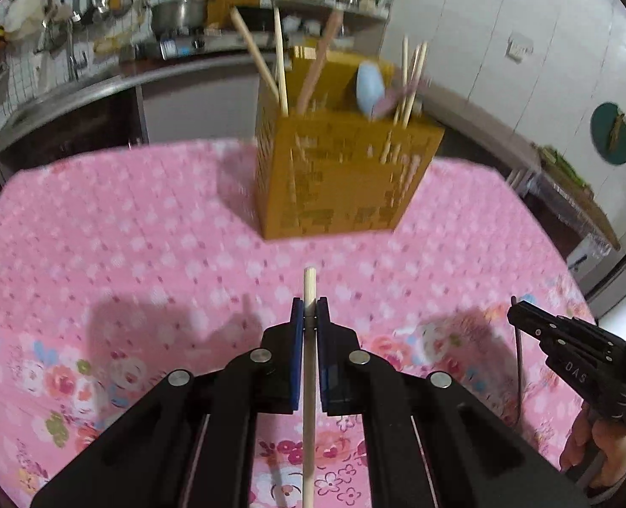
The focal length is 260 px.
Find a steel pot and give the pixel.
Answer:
[179,11]

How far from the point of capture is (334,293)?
0.225 meters

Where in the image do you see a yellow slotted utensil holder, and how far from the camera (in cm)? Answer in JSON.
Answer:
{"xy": [334, 170], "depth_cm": 20.3}

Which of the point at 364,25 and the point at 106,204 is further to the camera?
the point at 364,25

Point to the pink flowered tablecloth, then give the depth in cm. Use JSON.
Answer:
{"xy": [139, 247], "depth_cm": 20.9}

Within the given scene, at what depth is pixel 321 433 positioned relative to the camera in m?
0.151

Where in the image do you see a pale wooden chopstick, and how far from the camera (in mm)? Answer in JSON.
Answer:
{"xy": [309, 396], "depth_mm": 108}

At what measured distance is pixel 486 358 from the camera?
0.677 ft

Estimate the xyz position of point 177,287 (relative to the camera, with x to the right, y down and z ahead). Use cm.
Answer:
(-11.2, 2.8, 19.6)

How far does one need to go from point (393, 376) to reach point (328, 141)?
6.37 inches

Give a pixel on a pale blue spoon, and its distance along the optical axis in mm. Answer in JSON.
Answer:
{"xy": [370, 89], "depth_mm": 203}

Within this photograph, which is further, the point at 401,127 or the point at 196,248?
the point at 196,248

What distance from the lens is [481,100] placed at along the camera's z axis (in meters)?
1.081

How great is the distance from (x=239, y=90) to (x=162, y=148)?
847mm

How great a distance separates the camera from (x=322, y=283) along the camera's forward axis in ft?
0.752

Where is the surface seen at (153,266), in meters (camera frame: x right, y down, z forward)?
(-0.140, 0.013, 0.201)

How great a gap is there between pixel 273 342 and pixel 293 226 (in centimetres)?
16.3

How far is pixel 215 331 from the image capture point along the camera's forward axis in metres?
0.182

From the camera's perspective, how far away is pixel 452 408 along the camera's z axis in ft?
0.172

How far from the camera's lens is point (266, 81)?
179 millimetres

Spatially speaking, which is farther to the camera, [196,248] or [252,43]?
[196,248]

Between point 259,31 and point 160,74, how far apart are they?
583mm
